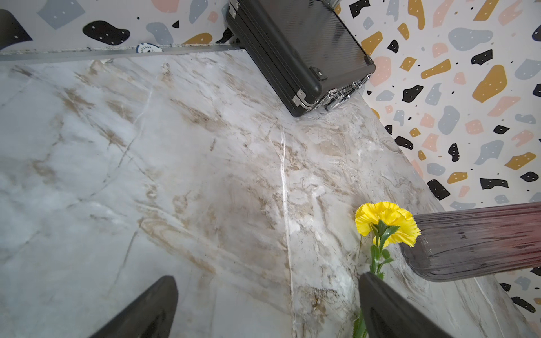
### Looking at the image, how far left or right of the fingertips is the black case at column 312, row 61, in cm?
Probably 6.8 centimetres right.

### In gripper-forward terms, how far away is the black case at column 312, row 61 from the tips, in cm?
26.1 centimetres forward.

